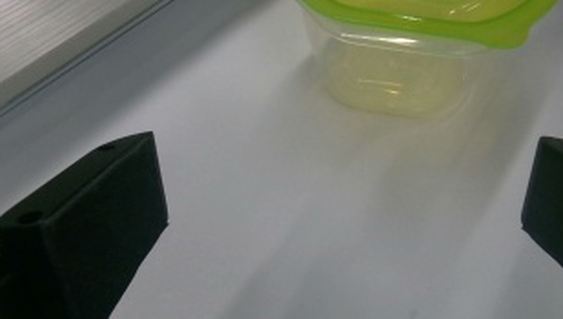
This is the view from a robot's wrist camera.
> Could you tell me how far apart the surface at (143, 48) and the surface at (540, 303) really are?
The distance is about 8.3 in.
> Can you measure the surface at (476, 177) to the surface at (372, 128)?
Somewhere around 1.9 in.
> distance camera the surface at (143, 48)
The camera is 8.4 in from the surface at (143, 48).
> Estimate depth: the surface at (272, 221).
About 6.1 in from the camera.
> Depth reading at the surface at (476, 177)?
Estimated at 6.2 in.
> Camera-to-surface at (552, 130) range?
The camera is 6.6 in from the surface at (552, 130).
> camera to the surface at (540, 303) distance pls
Close to 5.0 in.
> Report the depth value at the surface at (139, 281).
The surface at (139, 281) sits about 5.8 in away.
